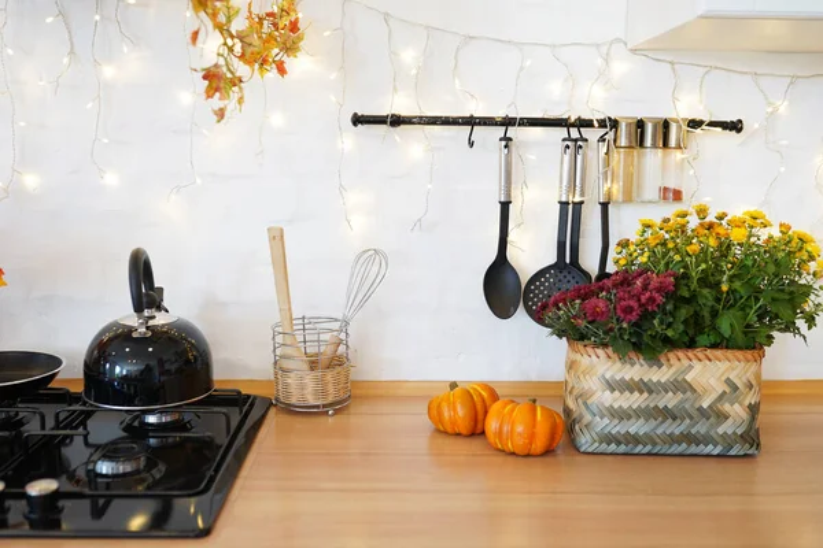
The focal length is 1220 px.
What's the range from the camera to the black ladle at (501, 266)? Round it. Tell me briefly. Somewhere near 2.1 meters.
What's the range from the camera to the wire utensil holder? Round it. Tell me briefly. Somewhere near 2.0 meters.
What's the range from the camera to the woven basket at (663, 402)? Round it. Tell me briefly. Somewhere near 1.8 meters.
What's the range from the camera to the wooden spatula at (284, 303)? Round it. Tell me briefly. Somewhere near 2.0 meters.
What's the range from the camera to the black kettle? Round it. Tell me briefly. Somewhere near 1.8 meters.
